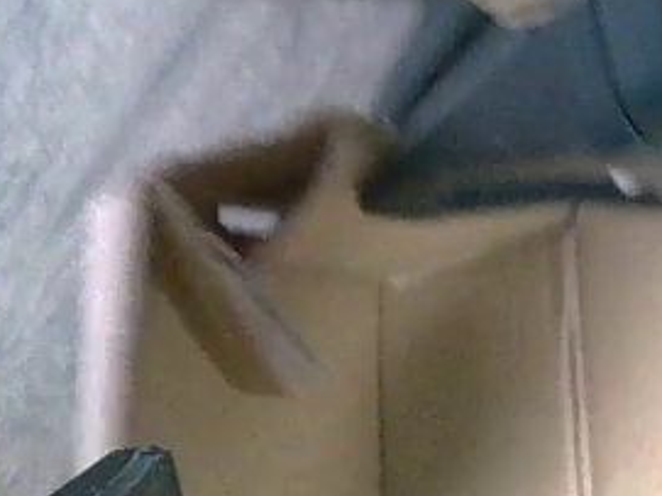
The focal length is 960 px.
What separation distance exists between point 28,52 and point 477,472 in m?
0.200

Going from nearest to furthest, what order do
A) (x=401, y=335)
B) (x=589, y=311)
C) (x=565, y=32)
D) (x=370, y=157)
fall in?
(x=565, y=32) → (x=370, y=157) → (x=589, y=311) → (x=401, y=335)

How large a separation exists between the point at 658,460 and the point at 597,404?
0.061ft

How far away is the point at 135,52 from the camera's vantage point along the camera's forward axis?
0.991ft

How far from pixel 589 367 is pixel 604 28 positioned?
0.139m

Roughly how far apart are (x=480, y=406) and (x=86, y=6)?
179mm

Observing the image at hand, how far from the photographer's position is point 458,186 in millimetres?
147

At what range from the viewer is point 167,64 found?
0.969 feet

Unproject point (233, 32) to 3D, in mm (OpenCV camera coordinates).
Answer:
(-28, -63, 282)

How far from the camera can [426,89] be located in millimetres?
153

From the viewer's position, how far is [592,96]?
104 millimetres

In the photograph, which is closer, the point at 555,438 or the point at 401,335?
the point at 555,438

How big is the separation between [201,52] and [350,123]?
144mm

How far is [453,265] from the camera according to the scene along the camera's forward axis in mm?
244

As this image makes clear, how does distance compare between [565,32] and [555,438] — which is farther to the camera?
[555,438]

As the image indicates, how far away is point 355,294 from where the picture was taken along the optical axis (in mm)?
248

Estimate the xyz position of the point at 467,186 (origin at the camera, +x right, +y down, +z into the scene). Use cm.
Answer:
(2.1, -0.9, 14.7)

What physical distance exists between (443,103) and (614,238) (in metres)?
0.099

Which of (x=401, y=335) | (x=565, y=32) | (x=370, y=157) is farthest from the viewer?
(x=401, y=335)

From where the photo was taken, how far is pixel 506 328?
236 millimetres

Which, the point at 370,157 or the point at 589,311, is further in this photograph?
the point at 589,311

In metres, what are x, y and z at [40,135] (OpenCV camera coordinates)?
(-0.092, -0.037, 0.324)

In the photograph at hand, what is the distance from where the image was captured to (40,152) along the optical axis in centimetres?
32.4
